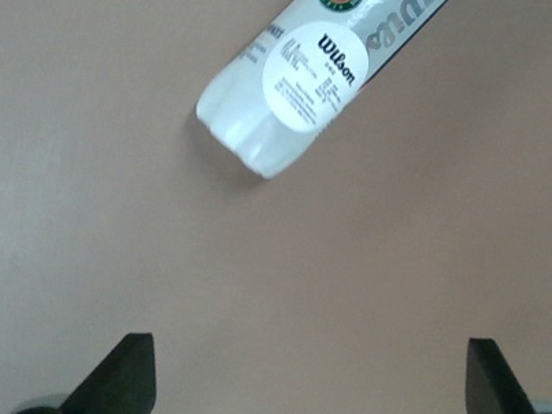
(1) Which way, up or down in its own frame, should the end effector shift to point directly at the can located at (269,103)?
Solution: up
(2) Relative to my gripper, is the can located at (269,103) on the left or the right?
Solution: left
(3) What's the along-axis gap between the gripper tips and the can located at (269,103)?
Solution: 16.7 centimeters
